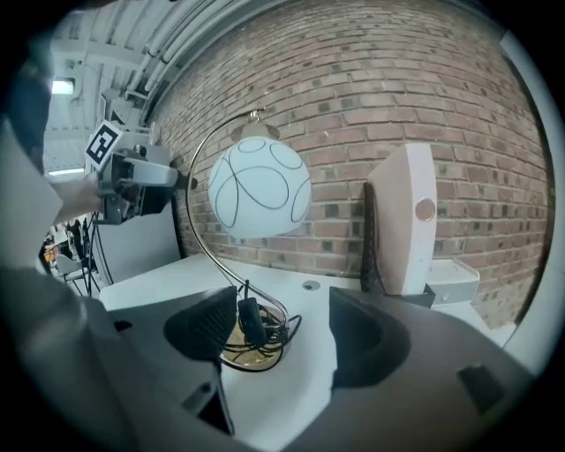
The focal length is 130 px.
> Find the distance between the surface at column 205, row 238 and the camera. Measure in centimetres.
72.8
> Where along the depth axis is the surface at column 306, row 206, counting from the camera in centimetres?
14.7
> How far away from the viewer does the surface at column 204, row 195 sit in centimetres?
66.5
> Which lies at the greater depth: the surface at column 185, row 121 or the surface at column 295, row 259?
surface at column 185, row 121
